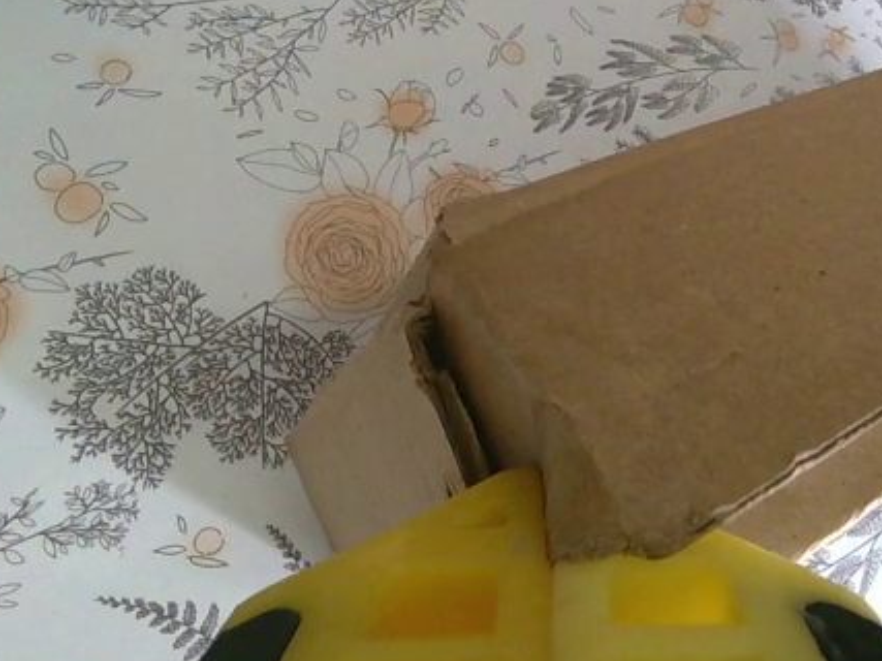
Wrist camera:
### How far apart are the jaw tips and the paper box @ (800, 286)?
0.041 metres.

